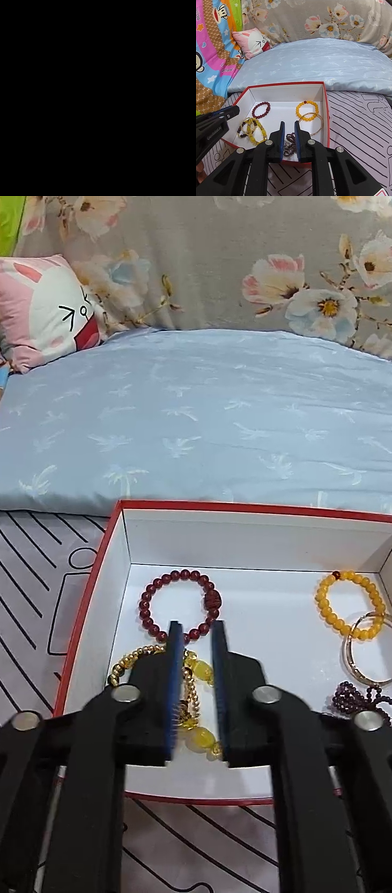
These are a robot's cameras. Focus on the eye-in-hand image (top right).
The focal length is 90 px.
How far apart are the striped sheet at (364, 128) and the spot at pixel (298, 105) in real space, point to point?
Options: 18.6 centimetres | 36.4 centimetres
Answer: 18.6 centimetres
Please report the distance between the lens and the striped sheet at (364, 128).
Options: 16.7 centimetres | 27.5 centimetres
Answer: 16.7 centimetres
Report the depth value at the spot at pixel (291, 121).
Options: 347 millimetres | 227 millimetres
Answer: 227 millimetres
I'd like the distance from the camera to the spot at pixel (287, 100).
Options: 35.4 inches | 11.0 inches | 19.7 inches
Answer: 11.0 inches
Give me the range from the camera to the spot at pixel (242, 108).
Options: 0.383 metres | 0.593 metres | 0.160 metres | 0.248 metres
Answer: 0.248 metres
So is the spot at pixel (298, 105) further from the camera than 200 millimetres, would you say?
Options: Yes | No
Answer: Yes
